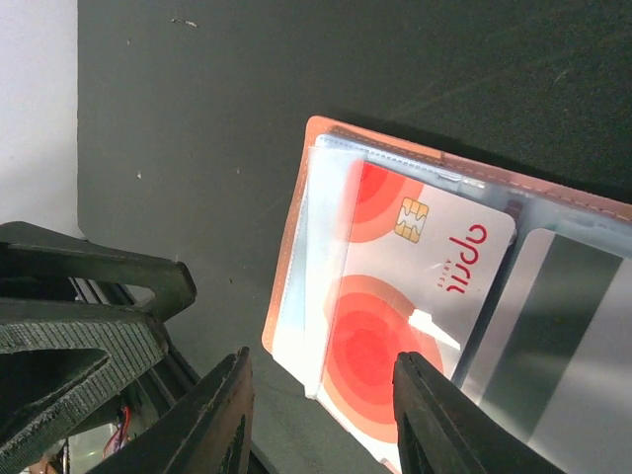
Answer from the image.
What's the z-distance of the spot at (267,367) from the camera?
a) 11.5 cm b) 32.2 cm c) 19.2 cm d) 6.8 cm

c

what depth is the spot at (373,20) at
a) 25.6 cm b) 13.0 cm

b

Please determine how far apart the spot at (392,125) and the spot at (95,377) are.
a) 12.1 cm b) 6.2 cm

a

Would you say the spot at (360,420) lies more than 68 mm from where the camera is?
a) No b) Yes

b

